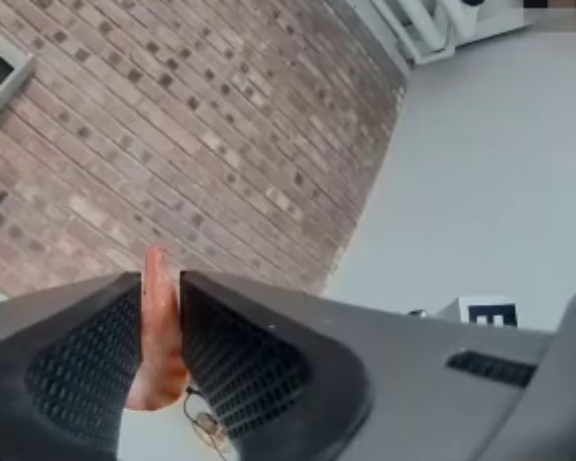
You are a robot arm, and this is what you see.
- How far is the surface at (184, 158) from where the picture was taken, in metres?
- 0.893 metres
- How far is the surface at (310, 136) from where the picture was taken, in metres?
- 1.230 metres
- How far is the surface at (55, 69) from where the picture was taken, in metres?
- 0.573 metres
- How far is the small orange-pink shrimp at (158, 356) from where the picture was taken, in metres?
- 0.118 metres
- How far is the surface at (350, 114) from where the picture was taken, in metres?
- 1.381 metres
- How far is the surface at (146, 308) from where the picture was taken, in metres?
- 0.111 metres
